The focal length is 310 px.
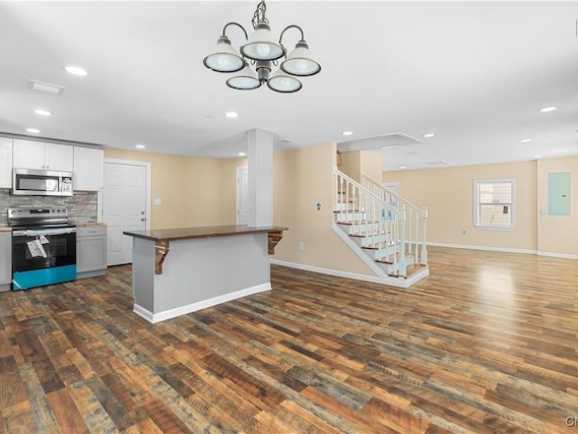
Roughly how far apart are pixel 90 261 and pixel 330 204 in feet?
13.6

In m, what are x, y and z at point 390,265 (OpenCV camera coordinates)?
(1.58, 0.76, 4.81)

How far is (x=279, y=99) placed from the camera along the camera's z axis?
10.5 ft

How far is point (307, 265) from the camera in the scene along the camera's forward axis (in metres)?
5.80

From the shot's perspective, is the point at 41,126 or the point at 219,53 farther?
the point at 41,126

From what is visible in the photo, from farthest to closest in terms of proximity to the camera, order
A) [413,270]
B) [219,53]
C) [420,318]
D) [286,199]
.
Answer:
[286,199] → [413,270] → [420,318] → [219,53]

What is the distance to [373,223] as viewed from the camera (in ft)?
16.9

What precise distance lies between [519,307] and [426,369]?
7.47 ft

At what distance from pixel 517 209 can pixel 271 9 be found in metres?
8.65

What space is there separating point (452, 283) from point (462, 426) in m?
3.59

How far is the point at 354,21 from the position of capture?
6.16 feet

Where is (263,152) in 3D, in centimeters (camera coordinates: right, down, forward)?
(-38, -94, 450)

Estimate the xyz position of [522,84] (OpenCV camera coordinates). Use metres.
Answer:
(2.13, -1.20, 2.85)

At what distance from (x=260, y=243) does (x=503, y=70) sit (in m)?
3.27

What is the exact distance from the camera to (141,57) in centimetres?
228

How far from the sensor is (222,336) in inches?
112

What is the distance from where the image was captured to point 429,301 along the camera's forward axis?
400 cm

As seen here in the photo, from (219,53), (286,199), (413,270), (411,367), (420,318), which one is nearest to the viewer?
(219,53)

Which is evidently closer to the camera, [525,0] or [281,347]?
[525,0]

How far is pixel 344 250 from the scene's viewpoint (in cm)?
526

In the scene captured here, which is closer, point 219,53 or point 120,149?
point 219,53

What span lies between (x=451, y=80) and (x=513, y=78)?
1.69 ft

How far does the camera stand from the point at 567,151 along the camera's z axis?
6.49m
